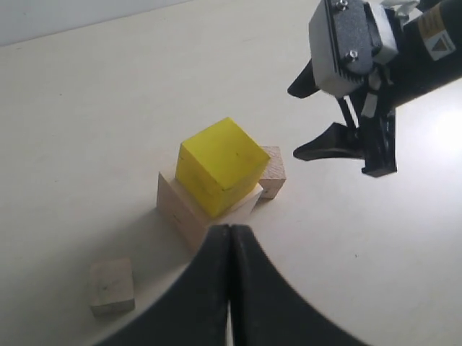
### Choose which is longer in real life, the wood block located at (111, 277) or the yellow cube located at (221, 163).
The yellow cube

### Which horizontal direction in the frame leads the yellow cube located at (221, 163) to the wood block located at (111, 277)?
Left

### In camera terms, the target is the yellow cube located at (221, 163): what left/right, up/down and forward/back move should the large pale wooden cube located at (177, 205) make to get there?
2in to the right, 2in up, 2in back

### quick one: in the image, would the large pale wooden cube located at (177, 205) go down or up to get to the wood block located at (111, 277)?
Down

